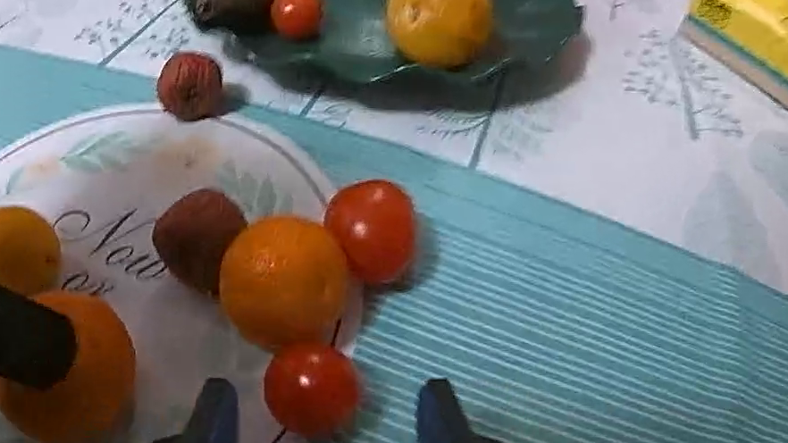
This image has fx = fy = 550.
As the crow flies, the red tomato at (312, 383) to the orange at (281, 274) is 0.031 metres.
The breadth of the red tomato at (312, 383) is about 0.027 metres.
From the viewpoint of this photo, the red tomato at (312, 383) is 0.143 metres away.
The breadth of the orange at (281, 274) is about 0.038 metres.
